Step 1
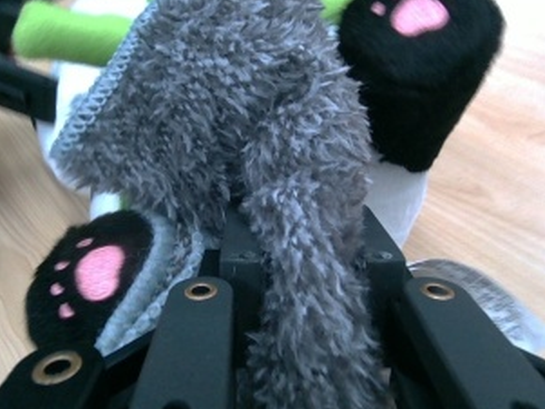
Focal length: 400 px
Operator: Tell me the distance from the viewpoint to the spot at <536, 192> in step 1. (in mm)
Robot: Around 215 mm
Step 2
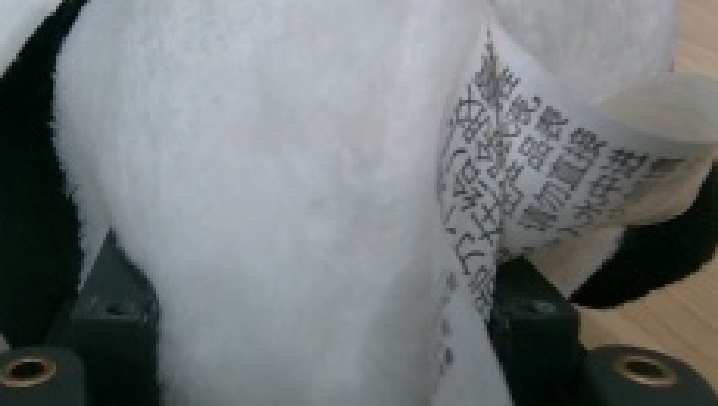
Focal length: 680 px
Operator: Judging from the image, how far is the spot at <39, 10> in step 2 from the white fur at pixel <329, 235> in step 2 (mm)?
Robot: Around 72 mm
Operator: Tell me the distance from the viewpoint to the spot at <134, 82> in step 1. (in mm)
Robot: Around 93 mm
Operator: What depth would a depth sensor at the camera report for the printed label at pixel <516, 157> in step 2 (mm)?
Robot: Around 74 mm
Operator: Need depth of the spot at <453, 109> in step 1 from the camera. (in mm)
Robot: Around 130 mm
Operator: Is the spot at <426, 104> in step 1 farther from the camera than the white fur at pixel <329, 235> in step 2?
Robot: Yes
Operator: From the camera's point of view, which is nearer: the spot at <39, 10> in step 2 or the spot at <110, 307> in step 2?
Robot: The spot at <110, 307> in step 2
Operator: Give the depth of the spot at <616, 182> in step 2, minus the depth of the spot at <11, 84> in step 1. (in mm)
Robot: -112 mm
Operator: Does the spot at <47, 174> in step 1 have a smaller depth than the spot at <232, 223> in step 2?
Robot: No
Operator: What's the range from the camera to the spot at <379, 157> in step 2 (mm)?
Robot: Around 80 mm
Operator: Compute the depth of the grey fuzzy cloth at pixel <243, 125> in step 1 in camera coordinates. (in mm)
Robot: Around 90 mm
